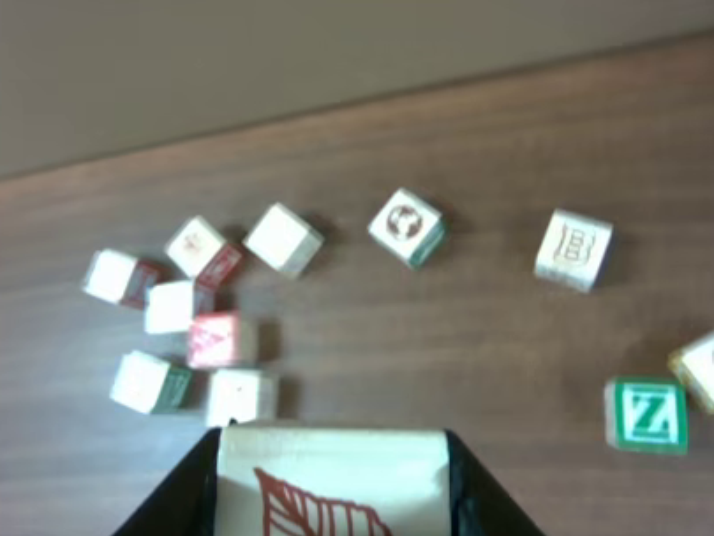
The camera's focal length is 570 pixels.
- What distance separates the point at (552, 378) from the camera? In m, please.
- 0.315m
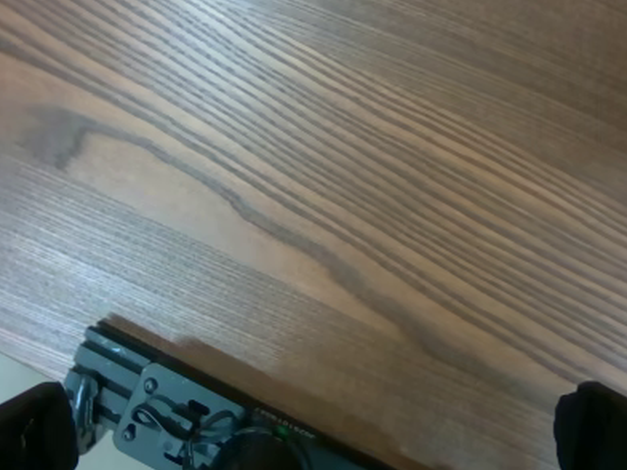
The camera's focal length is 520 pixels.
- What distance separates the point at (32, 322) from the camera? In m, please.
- 0.380m
